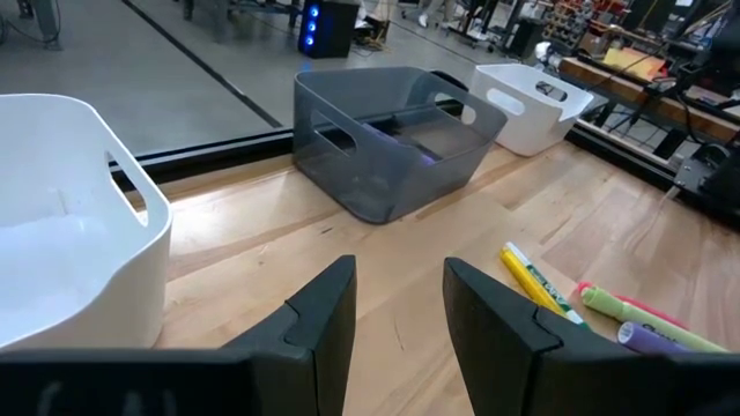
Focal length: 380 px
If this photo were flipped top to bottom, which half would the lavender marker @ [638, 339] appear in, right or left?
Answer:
right
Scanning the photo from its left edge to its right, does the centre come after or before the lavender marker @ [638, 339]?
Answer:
before
